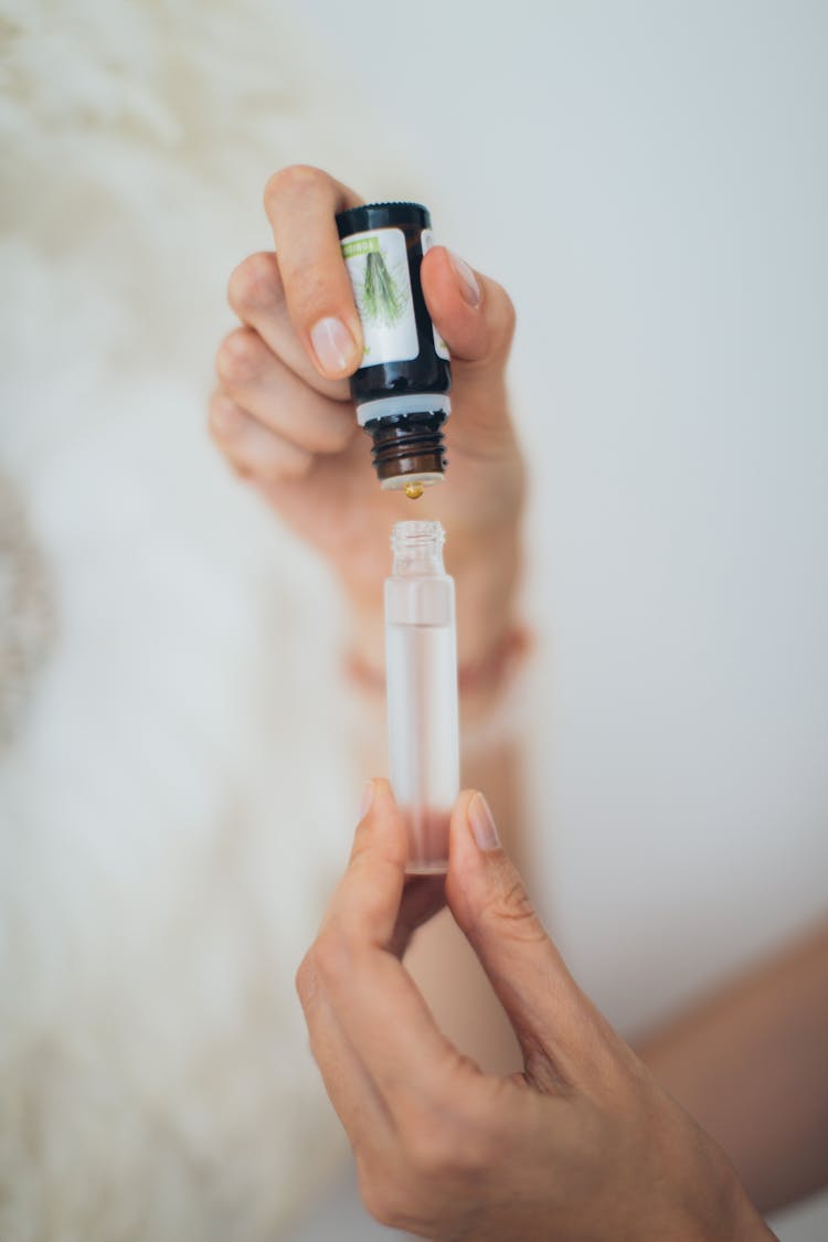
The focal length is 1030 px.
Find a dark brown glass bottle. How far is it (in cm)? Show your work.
Pixel: (396, 345)
Edges: (381, 202), (413, 496)
Size in pixels = sqrt((413 - 381)**2 + (496 - 202)**2) = 296 px
Physical size ~ 5.9 cm
Depth = focal length * physical size / size in pixels = 1030 * 5.9 / 296 = 20.5 cm
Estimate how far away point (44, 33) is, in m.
0.240
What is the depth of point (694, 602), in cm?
26.9
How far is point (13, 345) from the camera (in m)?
0.240
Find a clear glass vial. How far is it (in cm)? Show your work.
Pixel: (422, 691)
Edges: (417, 522), (427, 872)
Size in pixels = sqrt((427 - 417)**2 + (872 - 522)**2) = 350 px
Physical size ~ 7.9 cm
Depth = focal length * physical size / size in pixels = 1030 * 7.9 / 350 = 23.2 cm
